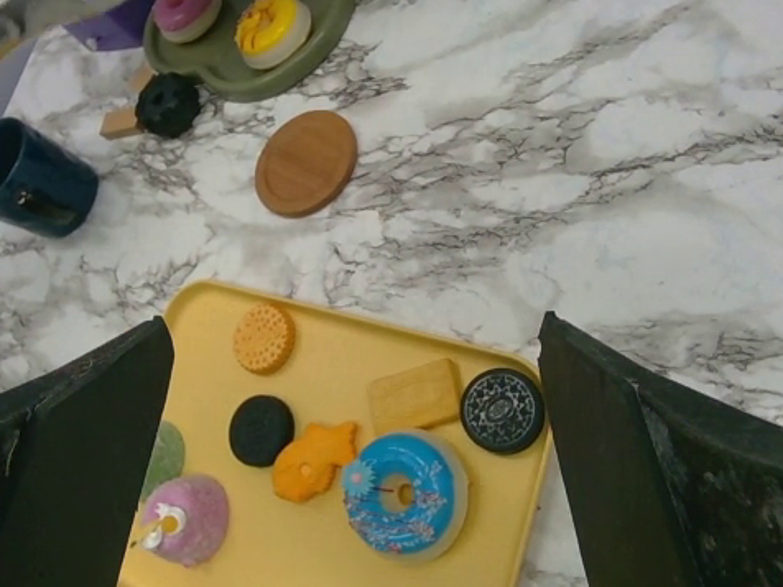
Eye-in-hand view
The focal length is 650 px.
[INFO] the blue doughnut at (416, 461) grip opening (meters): 0.06
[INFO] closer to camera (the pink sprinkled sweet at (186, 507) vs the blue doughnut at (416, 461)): blue doughnut
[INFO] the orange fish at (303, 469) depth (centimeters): 39
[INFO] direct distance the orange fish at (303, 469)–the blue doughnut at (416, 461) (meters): 0.08
